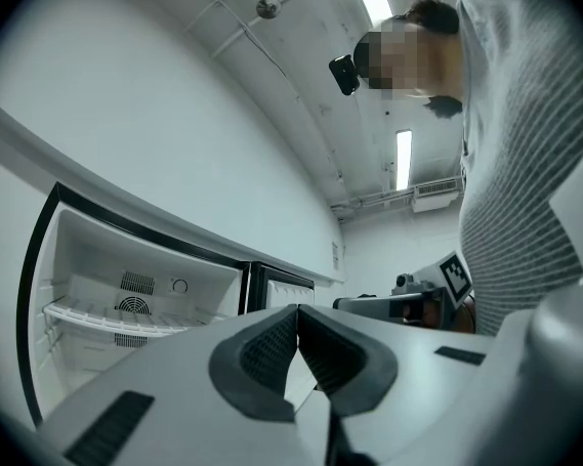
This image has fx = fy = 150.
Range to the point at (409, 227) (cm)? 298.1 cm
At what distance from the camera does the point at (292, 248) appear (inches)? 68.5 in
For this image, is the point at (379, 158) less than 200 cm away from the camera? no
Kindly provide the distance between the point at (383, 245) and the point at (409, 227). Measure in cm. 72.1 cm
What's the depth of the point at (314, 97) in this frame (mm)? 1643 mm
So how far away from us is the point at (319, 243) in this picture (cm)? 242.3 cm
